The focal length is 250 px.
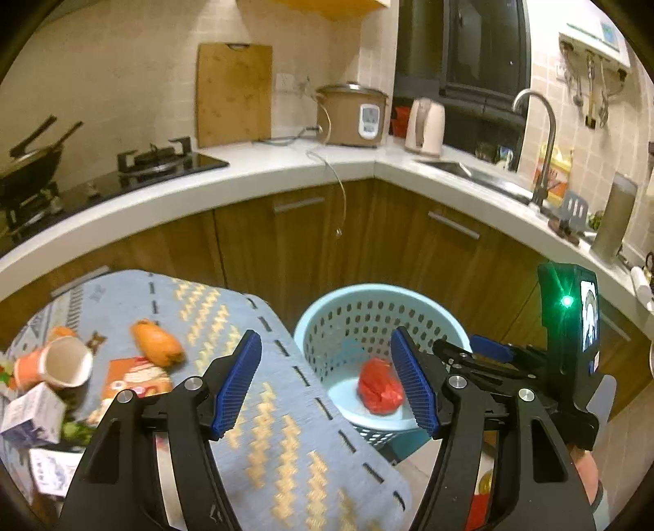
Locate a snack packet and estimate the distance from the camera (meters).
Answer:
(137, 378), 0.181 meters

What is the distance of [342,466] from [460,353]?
13.9 cm

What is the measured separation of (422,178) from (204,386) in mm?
614

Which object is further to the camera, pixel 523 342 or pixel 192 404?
pixel 523 342

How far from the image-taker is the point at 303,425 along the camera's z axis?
190 mm

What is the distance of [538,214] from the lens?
1.464ft

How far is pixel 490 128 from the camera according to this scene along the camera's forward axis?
2.607ft

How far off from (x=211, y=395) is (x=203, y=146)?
98.5 centimetres

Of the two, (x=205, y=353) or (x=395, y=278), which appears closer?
(x=205, y=353)

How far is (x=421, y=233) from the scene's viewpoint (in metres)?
0.633

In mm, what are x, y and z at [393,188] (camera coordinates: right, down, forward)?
(181, -227, 651)

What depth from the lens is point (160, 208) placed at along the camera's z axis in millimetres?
346

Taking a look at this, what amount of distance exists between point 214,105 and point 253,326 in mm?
894

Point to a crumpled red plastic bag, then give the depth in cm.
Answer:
[379,387], 48.1 cm

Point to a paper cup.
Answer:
(61,364)

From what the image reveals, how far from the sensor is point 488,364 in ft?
0.494

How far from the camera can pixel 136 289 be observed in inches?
11.41

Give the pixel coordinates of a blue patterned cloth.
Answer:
(254, 392)

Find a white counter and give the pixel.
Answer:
(286, 172)

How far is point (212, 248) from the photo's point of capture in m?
0.472

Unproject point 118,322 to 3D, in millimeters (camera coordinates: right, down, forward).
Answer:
(-275, 68, 242)

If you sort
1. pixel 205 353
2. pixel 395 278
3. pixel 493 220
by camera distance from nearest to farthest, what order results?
pixel 205 353 → pixel 493 220 → pixel 395 278

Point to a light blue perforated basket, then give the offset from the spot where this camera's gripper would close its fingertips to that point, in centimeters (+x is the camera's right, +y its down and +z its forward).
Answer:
[425,304], offset (17.7, 2.6, 29.3)
